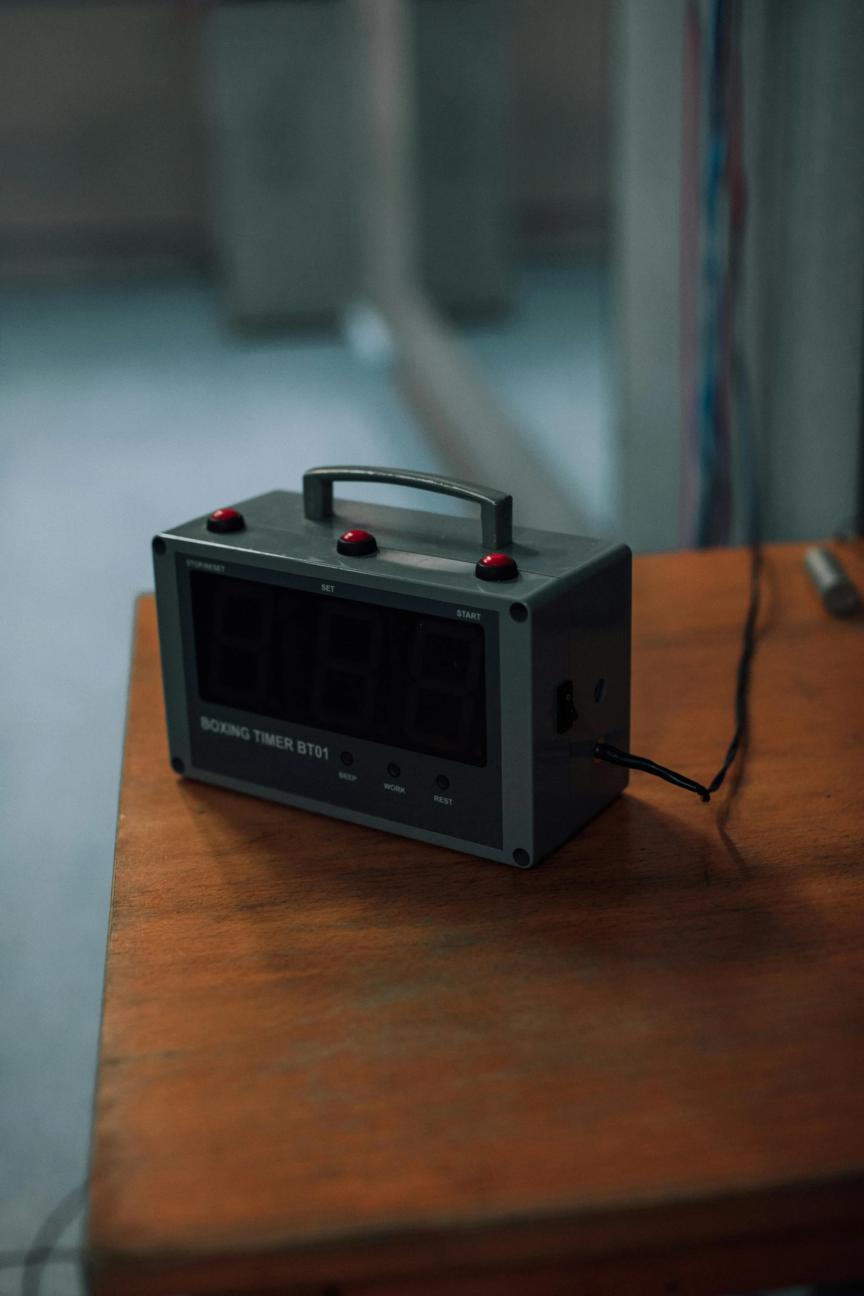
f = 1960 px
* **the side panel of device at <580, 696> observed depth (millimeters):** 978
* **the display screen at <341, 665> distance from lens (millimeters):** 998
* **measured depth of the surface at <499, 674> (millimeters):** 944
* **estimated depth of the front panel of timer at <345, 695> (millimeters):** 1004
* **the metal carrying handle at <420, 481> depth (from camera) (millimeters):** 1000
